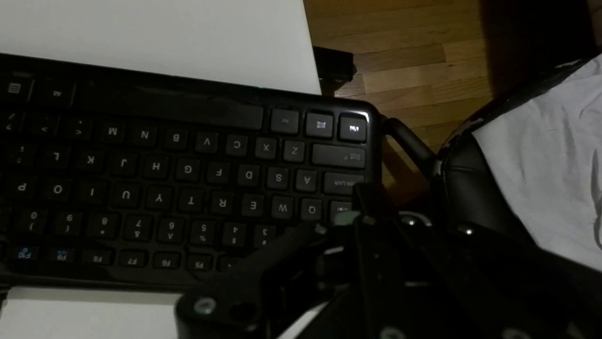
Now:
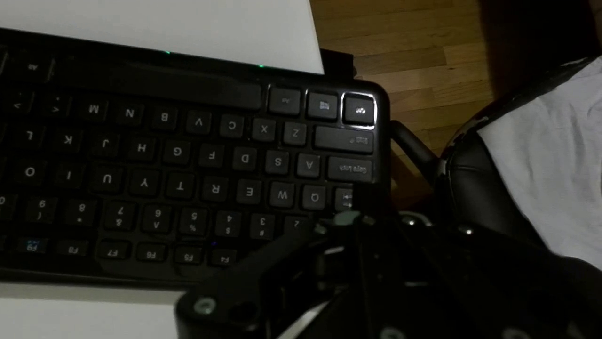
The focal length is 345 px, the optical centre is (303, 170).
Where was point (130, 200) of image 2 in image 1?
[146, 214]
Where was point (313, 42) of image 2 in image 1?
[311, 61]
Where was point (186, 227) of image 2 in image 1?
[197, 238]
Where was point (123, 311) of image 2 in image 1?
[141, 311]
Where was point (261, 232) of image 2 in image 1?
[264, 242]
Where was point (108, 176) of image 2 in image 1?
[126, 192]
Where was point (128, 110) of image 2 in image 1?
[143, 132]
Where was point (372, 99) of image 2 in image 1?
[365, 117]
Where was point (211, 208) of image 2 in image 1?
[219, 220]
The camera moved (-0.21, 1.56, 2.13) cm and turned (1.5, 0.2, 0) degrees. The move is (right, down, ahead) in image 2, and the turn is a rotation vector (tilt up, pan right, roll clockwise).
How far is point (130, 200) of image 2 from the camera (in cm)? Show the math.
Match in image 1: (146, 214)
Lens distortion: small
Without the rotation = (146, 214) rotated by (-1.5, -0.2, 0) degrees = (144, 223)
Parallax in y = 223 - 200 = 23 px
Pixels from centre = 223 - 170 = 53 px
Depth = (focal length × move down - pixels from centre × move ahead) / parallax = (345 × 1.56 - 53 × 2.13) / 23 = (538.2 - 112.89) / 23 = 425.31 / 23 = 18.5 cm
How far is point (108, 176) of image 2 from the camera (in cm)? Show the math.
Match in image 1: (126, 192)
Lens distortion: small
Without the rotation = (126, 192) rotated by (-1.5, -0.2, 0) degrees = (124, 201)
Parallax in y = 201 - 176 = 25 px
Pixels from centre = 201 - 170 = 31 px
Depth = (focal length × move down - pixels from centre × move ahead) / parallax = (345 × 1.56 - 31 × 2.13) / 25 = (538.2 - 66.03) / 25 = 472.17 / 25 = 18.9 cm
